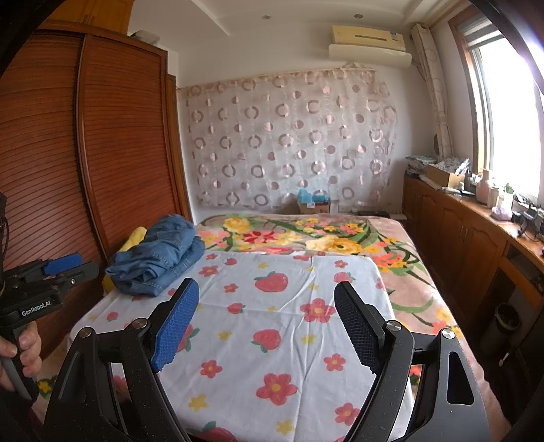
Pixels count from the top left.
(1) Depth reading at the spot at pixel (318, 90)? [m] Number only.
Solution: 1.71
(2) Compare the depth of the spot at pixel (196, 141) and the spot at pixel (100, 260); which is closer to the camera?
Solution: spot at pixel (100, 260)
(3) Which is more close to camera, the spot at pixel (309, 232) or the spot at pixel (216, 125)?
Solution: spot at pixel (309, 232)
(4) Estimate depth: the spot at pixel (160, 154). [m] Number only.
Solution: 1.20
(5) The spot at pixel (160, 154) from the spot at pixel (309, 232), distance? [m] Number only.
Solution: 1.11
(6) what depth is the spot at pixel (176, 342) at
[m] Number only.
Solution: 0.08
